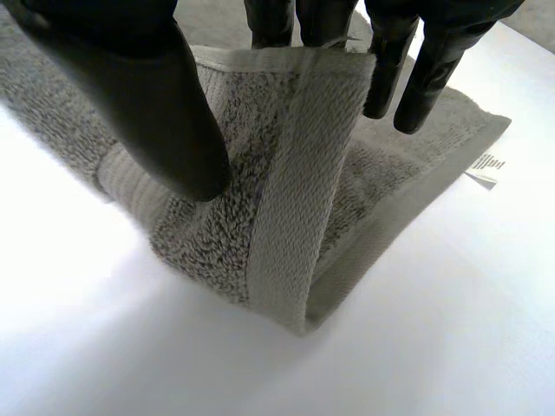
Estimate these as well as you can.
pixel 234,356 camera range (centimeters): 19.1
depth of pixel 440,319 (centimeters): 22.2
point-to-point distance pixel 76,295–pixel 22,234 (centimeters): 5.7
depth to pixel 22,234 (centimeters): 21.0
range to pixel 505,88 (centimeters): 42.2
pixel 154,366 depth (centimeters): 18.3
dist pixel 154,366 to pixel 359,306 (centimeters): 12.6
